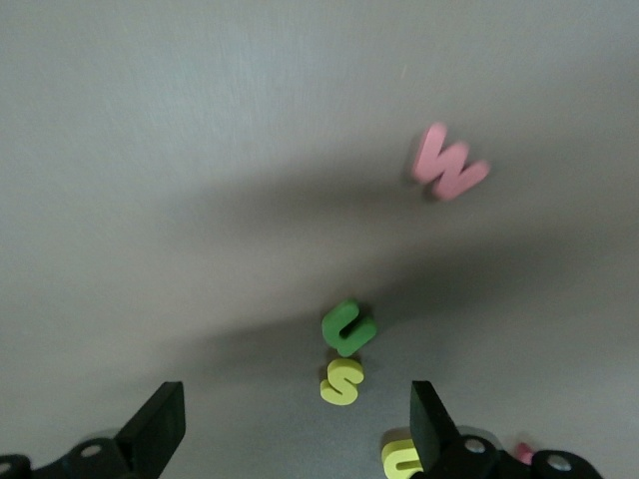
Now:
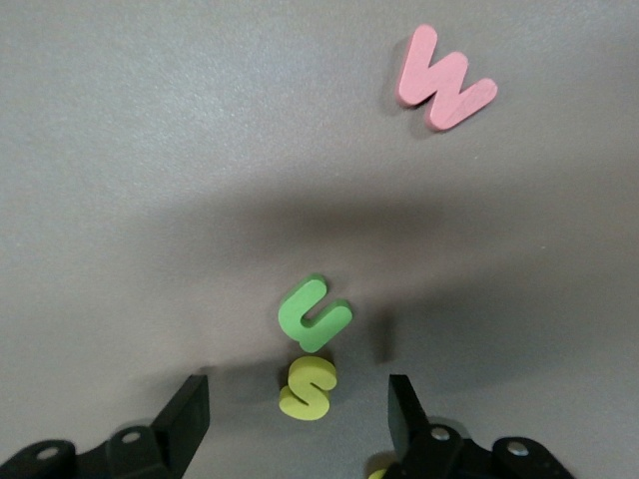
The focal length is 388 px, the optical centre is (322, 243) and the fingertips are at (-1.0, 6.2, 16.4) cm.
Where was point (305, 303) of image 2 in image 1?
[342, 322]
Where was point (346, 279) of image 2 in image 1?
[374, 303]
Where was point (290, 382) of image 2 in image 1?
[329, 377]
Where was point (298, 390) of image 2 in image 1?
[334, 383]
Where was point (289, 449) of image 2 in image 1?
[324, 426]
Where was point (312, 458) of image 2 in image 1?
[341, 432]
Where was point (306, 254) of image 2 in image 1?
[344, 286]
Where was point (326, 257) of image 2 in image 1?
[359, 288]
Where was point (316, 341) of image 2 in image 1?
[349, 349]
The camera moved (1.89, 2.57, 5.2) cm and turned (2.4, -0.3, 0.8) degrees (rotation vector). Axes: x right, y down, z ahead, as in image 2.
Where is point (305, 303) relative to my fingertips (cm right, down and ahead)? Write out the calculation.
Same point in image 1: (342, 322)
Lens distortion: small
Corrected for the turn = (342, 322) rotated by (-2.4, 0.3, -0.8) degrees = (345, 339)
Parallax in x = 345 - 305 = 40 px
Pixels from centre = 345 - 322 = 23 px
Depth = (focal length * move right - pixels from centre * move ahead) / parallax = (388 * 1.89 - 23 * 5.2) / 40 = (733.32 - 119.6) / 40 = 613.72 / 40 = 15.3 cm
Right of the camera = (x - centre x) * depth / focal length = (305 - 322) * 15.3 / 388 = -0.7 cm
Down from the camera = (y - centre y) * depth / focal length = (303 - 243) * 15.3 / 388 = 2.4 cm
Offset = (right, down, depth) - fingertips = (-0.7, 2.4, 15.3) - (-1.0, 6.2, 16.4) = (0.3, -3.8, -1.1) cm
Is that point where the fingertips would close? no
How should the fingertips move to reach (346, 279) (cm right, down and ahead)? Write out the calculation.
Same point in image 1: (374, 303)
Lens distortion: small
Corrected for the turn = (374, 303) rotated by (-2.4, 0.3, -0.8) degrees = (377, 319)
Parallax in y = 319 - 279 = 40 px
Pixels from centre = 319 - 243 = 76 px
Depth = (focal length * move down - pixels from centre * move ahead) / parallax = (388 * 2.57 - 76 * 5.2) / 40 = (997.16 - 395.2) / 40 = 601.96 / 40 = 15.0 cm
Right of the camera = (x - centre x) * depth / focal length = (346 - 322) * 15.0 / 388 = 0.9 cm
Down from the camera = (y - centre y) * depth / focal length = (279 - 243) * 15.0 / 388 = 1.4 cm
Offset = (right, down, depth) - fingertips = (0.9, 1.4, 15.0) - (-1.0, 6.2, 16.4) = (1.9, -4.8, -1.4) cm
Is that point where the fingertips would close? no
